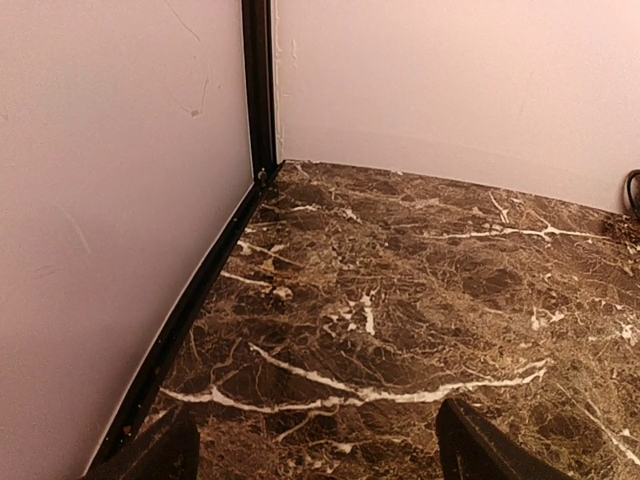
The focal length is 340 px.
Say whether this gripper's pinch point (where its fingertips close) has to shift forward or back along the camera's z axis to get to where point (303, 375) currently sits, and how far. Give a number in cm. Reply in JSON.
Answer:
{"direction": "forward", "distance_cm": 12.7}

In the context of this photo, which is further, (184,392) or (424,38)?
(424,38)

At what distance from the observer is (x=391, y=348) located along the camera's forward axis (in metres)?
0.237

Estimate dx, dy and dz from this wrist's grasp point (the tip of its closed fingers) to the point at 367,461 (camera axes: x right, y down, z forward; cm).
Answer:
(3.1, 7.5, 8.0)

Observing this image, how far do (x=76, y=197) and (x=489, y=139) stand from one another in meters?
0.473

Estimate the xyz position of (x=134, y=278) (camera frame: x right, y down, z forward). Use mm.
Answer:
(-141, 30, 248)

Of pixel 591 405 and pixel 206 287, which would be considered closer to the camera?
pixel 591 405

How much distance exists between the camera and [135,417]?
0.633ft

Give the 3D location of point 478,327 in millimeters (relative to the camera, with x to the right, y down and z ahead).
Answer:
(134, 69, 247)

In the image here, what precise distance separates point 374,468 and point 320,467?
13.9cm

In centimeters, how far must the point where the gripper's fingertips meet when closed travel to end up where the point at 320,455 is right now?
2.5

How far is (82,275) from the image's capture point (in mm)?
192

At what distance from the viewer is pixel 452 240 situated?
333mm

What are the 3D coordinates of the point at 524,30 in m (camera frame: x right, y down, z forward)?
(0.269, -0.266, 0.318)

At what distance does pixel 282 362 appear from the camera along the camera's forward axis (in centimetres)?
22.8

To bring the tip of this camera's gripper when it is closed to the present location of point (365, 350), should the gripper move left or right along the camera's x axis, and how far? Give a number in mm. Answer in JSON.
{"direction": "right", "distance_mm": 36}

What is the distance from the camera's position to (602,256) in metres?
0.311

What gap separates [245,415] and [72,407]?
0.400ft

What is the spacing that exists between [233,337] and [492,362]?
195mm

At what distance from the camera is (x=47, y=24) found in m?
0.125

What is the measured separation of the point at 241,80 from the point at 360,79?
155 millimetres

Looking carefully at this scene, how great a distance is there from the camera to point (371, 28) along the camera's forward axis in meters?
0.370

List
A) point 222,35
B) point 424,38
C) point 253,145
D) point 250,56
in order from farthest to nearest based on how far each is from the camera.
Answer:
point 253,145 → point 250,56 → point 424,38 → point 222,35

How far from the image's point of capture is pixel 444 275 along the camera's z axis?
0.965 feet

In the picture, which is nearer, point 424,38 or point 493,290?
point 493,290

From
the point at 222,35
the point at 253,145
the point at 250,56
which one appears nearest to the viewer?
the point at 222,35

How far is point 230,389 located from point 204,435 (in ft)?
0.121
